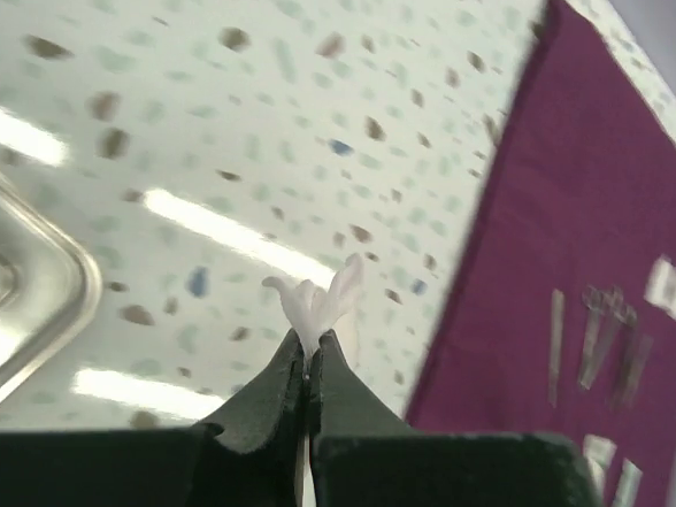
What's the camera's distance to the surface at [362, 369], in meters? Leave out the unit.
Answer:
0.382
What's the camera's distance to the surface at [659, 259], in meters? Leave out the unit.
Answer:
0.646
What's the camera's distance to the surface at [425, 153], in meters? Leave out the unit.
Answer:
0.410
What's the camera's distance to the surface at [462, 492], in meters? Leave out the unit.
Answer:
0.031
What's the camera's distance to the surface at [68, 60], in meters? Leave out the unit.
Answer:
0.263
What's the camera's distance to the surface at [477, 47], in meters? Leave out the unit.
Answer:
0.439
